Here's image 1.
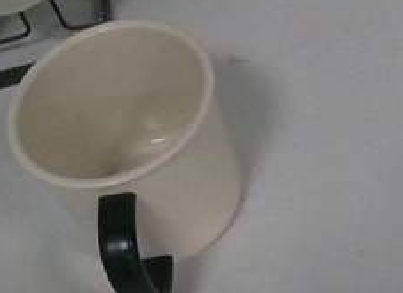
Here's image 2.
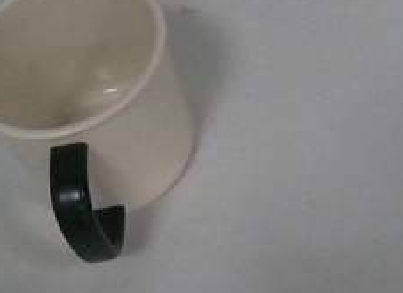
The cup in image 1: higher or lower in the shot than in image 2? Lower
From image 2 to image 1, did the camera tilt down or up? Up
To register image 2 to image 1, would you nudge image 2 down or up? Down
